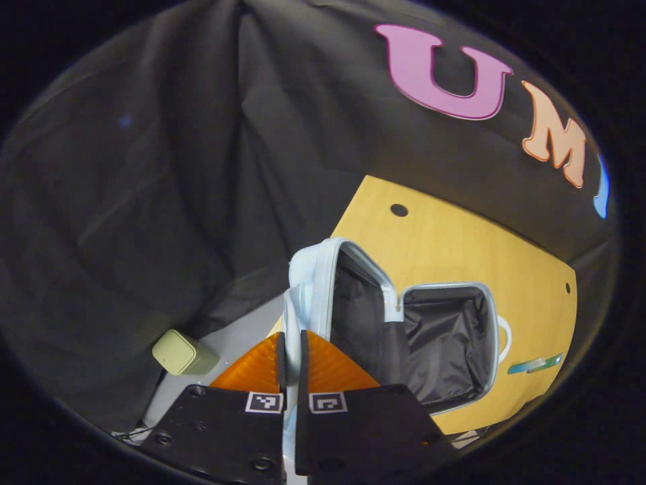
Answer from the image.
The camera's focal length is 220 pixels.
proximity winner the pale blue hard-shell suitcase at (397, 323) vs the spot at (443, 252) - The pale blue hard-shell suitcase at (397, 323)
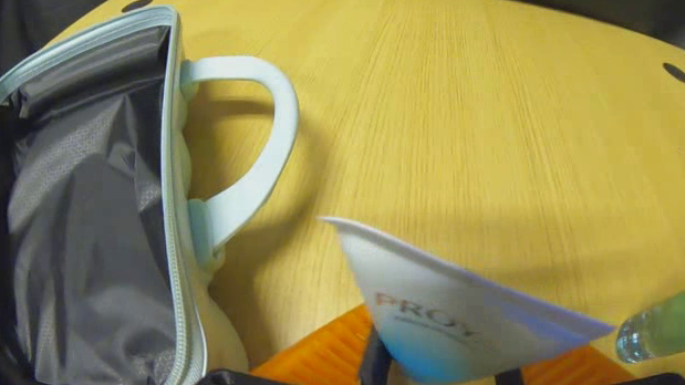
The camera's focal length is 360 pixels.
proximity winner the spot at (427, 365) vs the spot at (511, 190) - The spot at (427, 365)
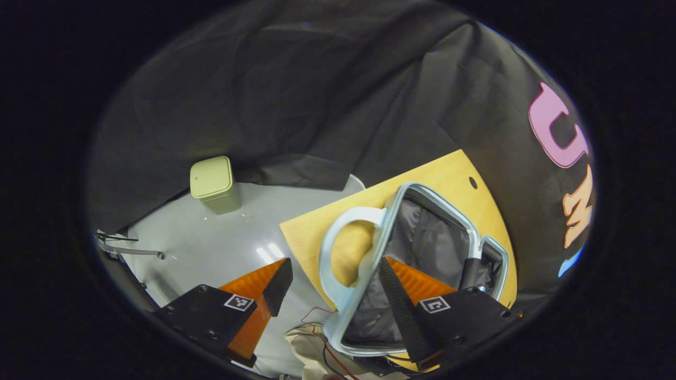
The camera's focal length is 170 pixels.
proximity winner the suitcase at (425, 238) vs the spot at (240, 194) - The suitcase at (425, 238)
